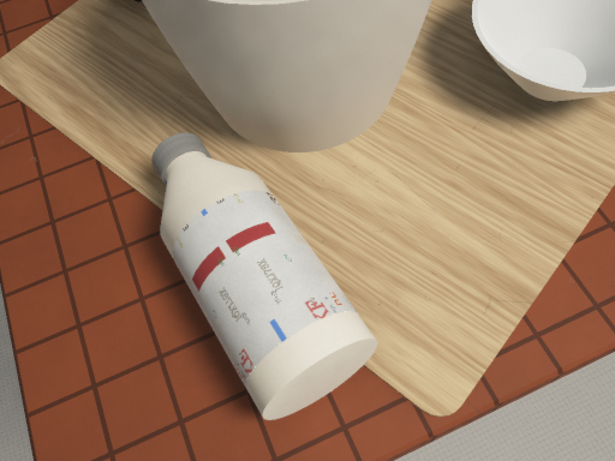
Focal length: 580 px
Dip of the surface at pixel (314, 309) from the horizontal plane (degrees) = 21 deg
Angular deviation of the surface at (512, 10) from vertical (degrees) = 37 deg
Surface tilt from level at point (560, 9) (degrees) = 52 deg
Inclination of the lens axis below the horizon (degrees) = 61 deg
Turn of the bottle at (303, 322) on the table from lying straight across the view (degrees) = 58 deg
